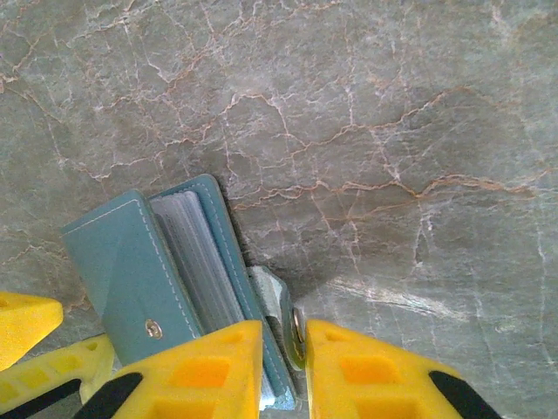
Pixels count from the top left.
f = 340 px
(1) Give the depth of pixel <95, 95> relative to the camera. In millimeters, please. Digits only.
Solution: 151
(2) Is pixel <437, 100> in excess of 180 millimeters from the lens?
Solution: No
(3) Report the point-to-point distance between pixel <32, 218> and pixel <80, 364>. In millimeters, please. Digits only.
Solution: 95
